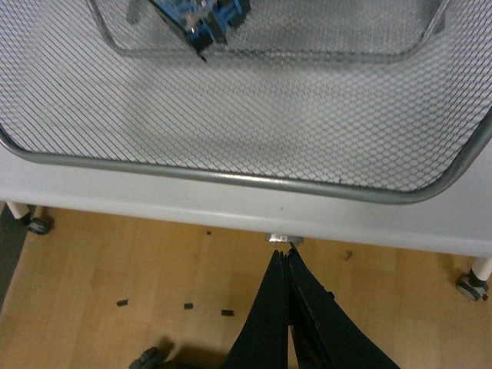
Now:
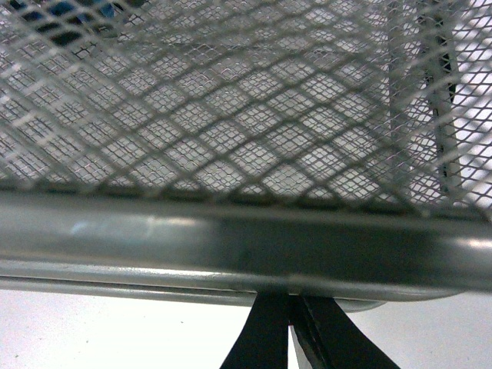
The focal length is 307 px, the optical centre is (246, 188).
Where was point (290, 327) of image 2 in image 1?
on the gripper
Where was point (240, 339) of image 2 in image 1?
on the gripper
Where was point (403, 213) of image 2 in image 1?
on the gripper
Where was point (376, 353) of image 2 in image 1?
on the gripper
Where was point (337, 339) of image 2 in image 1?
on the gripper
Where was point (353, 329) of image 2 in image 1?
on the gripper
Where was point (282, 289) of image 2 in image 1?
on the gripper
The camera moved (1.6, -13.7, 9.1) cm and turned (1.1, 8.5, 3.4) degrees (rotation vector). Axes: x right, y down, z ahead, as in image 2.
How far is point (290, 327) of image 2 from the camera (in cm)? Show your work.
In image 1: it moves with the camera, so can't triangulate
Depth ≈ 8.5 cm
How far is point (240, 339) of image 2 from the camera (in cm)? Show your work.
In image 1: it moves with the camera, so can't triangulate
Depth ≈ 6.5 cm
